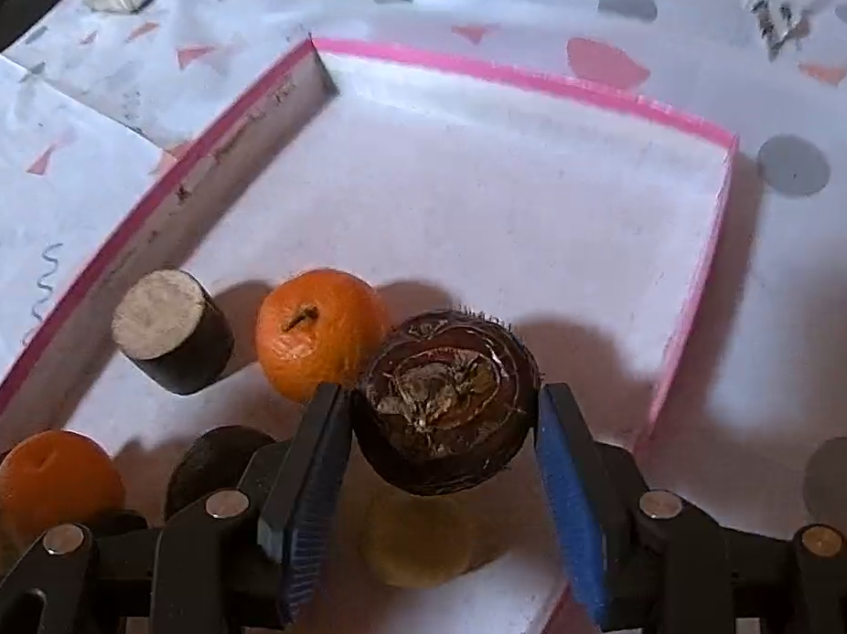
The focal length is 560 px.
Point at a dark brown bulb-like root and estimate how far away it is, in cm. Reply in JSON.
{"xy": [447, 399], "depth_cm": 11.6}
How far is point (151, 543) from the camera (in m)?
0.069
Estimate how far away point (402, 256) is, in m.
0.191
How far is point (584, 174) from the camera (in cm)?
19.6
